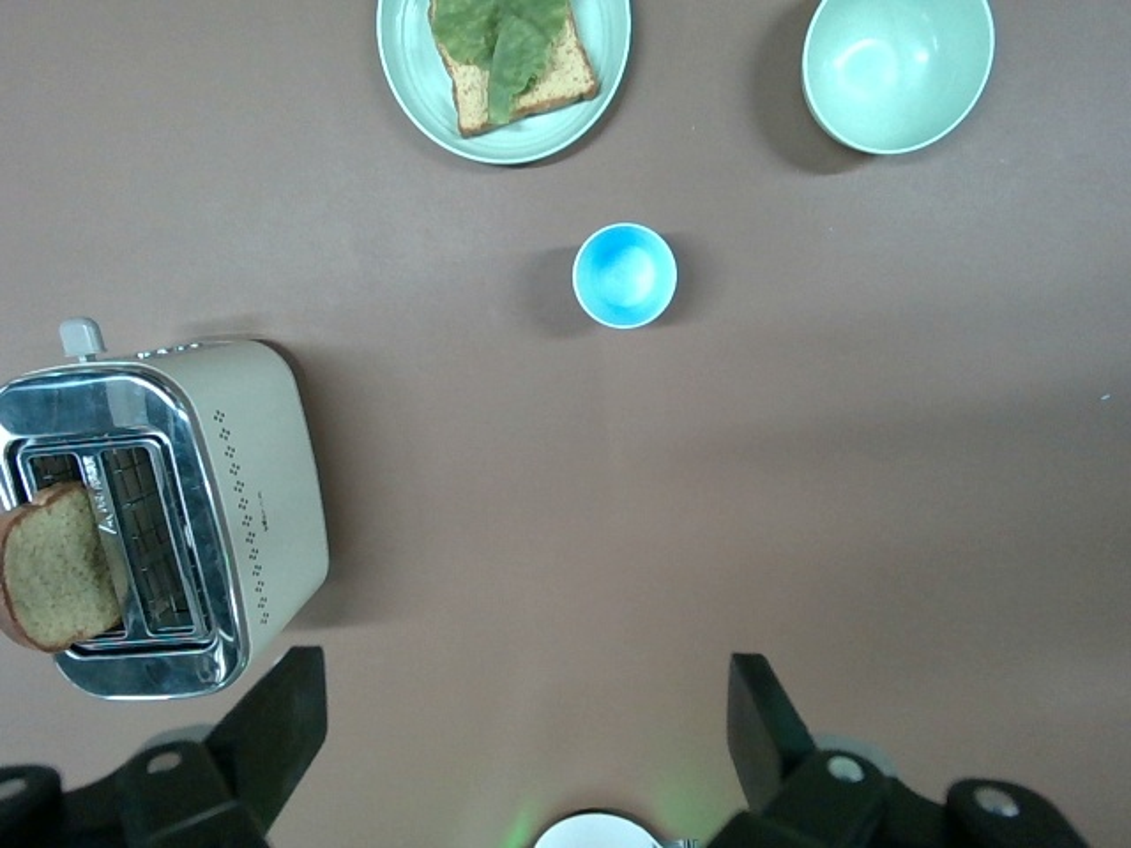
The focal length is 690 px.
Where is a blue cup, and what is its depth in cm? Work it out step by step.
Position in the image: (626, 264)
Edge pixels: (624, 223), (624, 327)
Size in the image = 327 - 223 = 104 px
Real size ≈ 8.2 cm
Depth = focal length * real size / size in the image = 690 * 8.2 / 104 = 54.4 cm
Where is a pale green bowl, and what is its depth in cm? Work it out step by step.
Position in the image: (893, 69)
Edge pixels: (803, 76), (986, 76)
Size in the image = 986 - 803 = 183 px
Real size ≈ 13.1 cm
Depth = focal length * real size / size in the image = 690 * 13.1 / 183 = 49.4 cm
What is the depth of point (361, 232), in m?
0.593
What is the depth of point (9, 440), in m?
0.448
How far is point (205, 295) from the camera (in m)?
0.611
